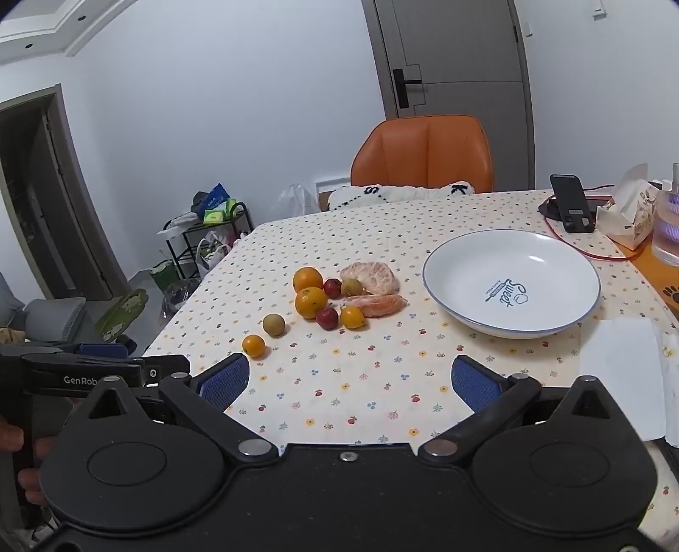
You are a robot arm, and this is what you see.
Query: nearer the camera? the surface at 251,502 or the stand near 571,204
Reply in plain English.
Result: Of the surface at 251,502 and the stand near 571,204, the shallower in depth is the surface at 251,502.
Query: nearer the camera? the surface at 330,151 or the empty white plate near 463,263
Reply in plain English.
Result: Of the surface at 330,151 and the empty white plate near 463,263, the shallower in depth is the empty white plate near 463,263.
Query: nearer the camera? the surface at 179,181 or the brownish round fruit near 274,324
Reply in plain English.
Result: Of the surface at 179,181 and the brownish round fruit near 274,324, the shallower in depth is the brownish round fruit near 274,324.
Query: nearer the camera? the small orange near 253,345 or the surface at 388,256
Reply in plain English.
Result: Of the small orange near 253,345 and the surface at 388,256, the shallower in depth is the small orange near 253,345.
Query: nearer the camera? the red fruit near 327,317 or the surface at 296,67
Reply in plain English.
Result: Of the red fruit near 327,317 and the surface at 296,67, the shallower in depth is the red fruit near 327,317.
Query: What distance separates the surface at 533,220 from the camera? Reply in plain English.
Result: The z-distance from the camera to the surface at 533,220 is 48.9 cm.
